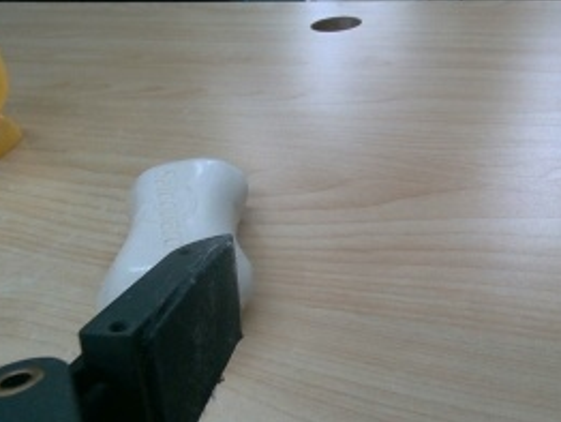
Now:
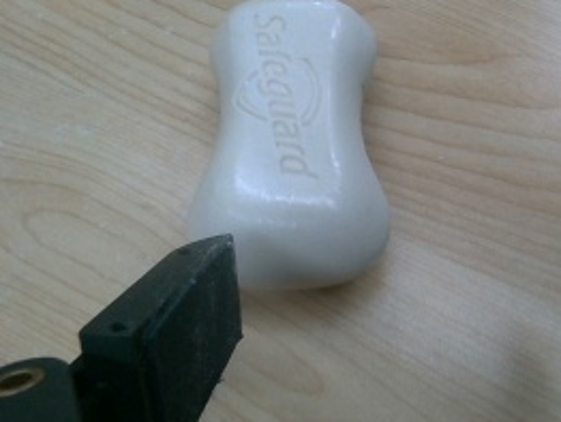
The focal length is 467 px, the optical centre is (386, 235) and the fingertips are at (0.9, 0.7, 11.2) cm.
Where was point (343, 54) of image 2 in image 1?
[215, 180]
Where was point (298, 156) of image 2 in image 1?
[177, 237]
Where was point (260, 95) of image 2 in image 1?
[154, 210]
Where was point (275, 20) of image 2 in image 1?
[168, 173]
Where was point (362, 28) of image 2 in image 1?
[232, 169]
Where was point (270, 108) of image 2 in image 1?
[161, 216]
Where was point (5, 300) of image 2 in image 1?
out of view
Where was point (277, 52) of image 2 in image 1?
[168, 188]
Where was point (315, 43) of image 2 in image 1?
[195, 178]
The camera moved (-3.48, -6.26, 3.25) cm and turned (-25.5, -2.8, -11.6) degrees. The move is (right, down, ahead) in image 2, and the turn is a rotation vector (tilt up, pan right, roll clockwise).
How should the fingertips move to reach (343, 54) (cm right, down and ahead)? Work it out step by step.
Match in image 1: (215, 180)
Lens distortion: small
Corrected for the turn = (215, 180) rotated by (25.5, 2.8, 11.6) degrees = (251, -95)
Parallax in y = -95 - 54 = -149 px
Pixels from centre = -95 - 235 = -330 px
Depth = (focal length × move down - pixels from centre × move ahead) / parallax = (467 × (-6.26) - (-330) × 3.25) / (-149) = (-2923.42 - (-1072.5)) / (-149) = -1850.92 / (-149) = 12.4 cm
Right of the camera = (x - centre x) × depth / focal length = (343 - 386) × 12.4 / 467 = -1.1 cm
Down from the camera = (y - centre y) × depth / focal length = (54 - 235) × 12.4 / 467 = -4.8 cm
From the fingertips = (right, down, depth) - fingertips = (-1.1, -4.8, 12.4) - (0.9, 0.7, 11.2) = (-2.0, -5.5, 1.2) cm
Between the fingers? no
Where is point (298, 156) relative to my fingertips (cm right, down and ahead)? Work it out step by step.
Match in image 1: (177, 237)
Lens distortion: small
Corrected for the turn = (177, 237) rotated by (25.5, 2.8, 11.6) degrees = (207, -28)
Parallax in y = -28 - 156 = -184 px
Pixels from centre = -28 - 235 = -263 px
Depth = (focal length × move down - pixels from centre × move ahead) / parallax = (467 × (-6.26) - (-263) × 3.25) / (-184) = (-2923.42 - (-854.75)) / (-184) = -2068.67 / (-184) = 11.2 cm
Right of the camera = (x - centre x) × depth / focal length = (298 - 386) × 11.2 / 467 = -2.1 cm
Down from the camera = (y - centre y) × depth / focal length = (156 - 235) × 11.2 / 467 = -1.9 cm
From the fingertips = (right, down, depth) - fingertips = (-2.1, -1.9, 11.2) - (0.9, 0.7, 11.2) = (-3.0, -2.6, 0.0) cm
Between the fingers? no
